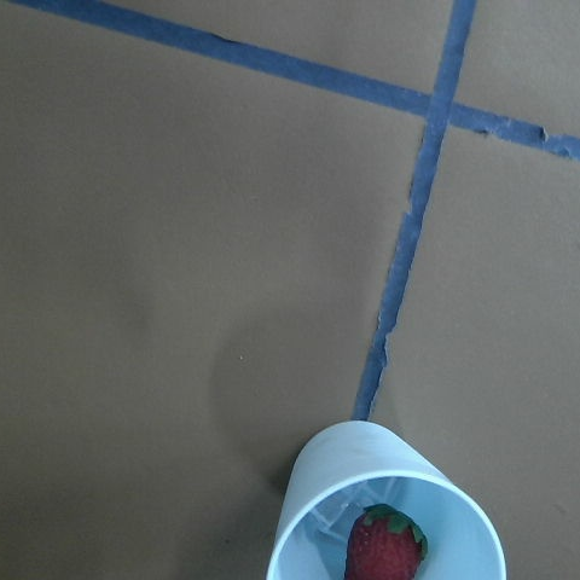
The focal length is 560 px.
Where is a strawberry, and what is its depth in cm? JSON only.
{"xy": [383, 549], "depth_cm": 21.8}
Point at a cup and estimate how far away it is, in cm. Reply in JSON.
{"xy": [312, 483], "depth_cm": 18.7}
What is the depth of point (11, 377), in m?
0.24
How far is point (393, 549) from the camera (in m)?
0.22
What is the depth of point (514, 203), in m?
0.26
